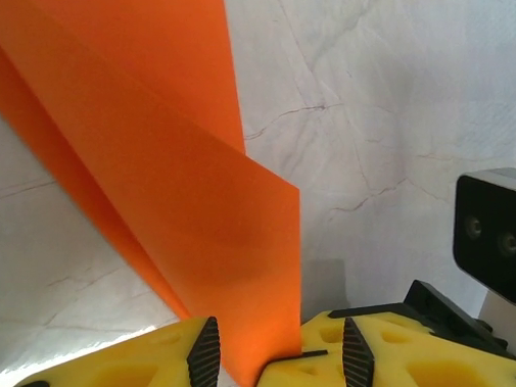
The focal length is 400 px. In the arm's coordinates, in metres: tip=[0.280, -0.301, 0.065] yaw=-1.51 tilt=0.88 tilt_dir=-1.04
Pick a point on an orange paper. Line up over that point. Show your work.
Orange paper: at (93, 41)
Where the gripper would land: (184, 296)
Gap right in the picture ≈ -0.022 m
Gap up in the picture ≈ 0.070 m
Picture right, in the arm's axes = (cos(yaw), sin(yaw)) = (cos(-1.51), sin(-1.51)) = (0.061, -0.998)
Picture up, in the arm's axes = (-sin(yaw), cos(yaw)) = (0.998, 0.061)
Move = gap right * picture right + gap up * picture up = -0.022 * (0.061, -0.998) + 0.070 * (0.998, 0.061) = (0.069, 0.026) m
Goal = tip + move = (0.280, -0.301) + (0.069, 0.026) = (0.349, -0.275) m
Length of the move = sqrt(0.069^2 + 0.026^2) = 0.074 m
Lined up to begin with (within 0.02 m)? 0.074 >= 0.02, so no
